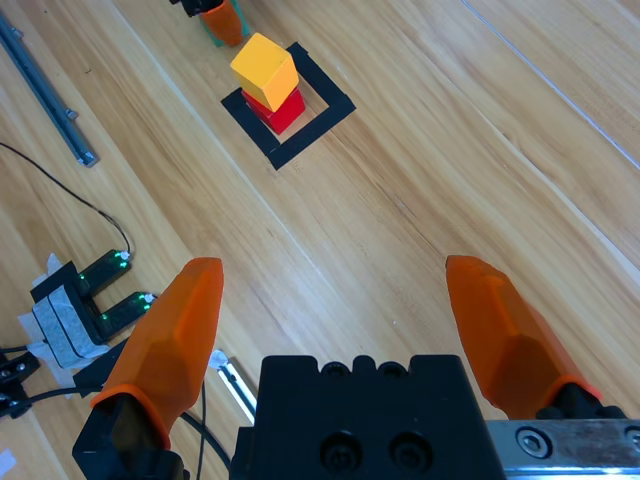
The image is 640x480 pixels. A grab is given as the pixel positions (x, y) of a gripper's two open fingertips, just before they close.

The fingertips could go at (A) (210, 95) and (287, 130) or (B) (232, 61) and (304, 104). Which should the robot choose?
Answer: B

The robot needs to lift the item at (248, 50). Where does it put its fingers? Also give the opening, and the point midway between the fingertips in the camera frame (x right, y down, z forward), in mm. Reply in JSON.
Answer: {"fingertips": [[234, 83], [305, 84]], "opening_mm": 66, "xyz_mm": [-46, -149, 353]}

